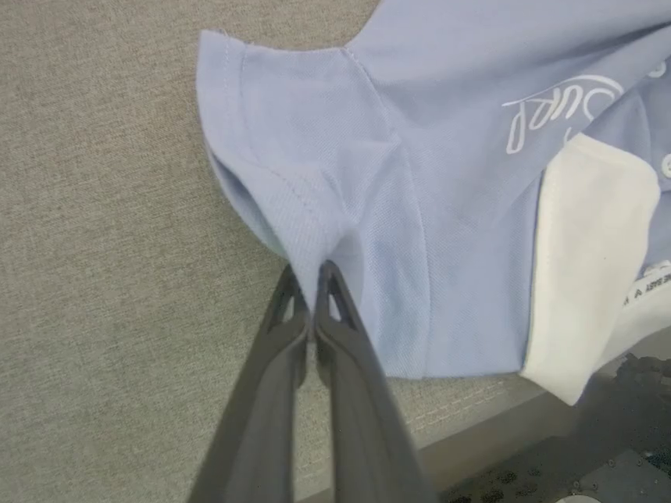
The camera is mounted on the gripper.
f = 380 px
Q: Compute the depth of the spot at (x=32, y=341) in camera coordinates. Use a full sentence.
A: The estimated depth of the spot at (x=32, y=341) from the camera is 5.7 in.
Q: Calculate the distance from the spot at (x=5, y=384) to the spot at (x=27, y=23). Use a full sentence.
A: The direct distance between the spot at (x=5, y=384) and the spot at (x=27, y=23) works out to 6.4 in.
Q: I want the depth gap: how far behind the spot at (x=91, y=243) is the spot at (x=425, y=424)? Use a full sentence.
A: In this image, the spot at (x=425, y=424) is behind the spot at (x=91, y=243) by roughly 1.3 in.
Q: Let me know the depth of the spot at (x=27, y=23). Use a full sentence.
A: The spot at (x=27, y=23) appears at a camera distance of 6.2 in.
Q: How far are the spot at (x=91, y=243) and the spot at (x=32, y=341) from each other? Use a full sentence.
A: The segment joining the spot at (x=91, y=243) and the spot at (x=32, y=341) has a length of 1.9 in.
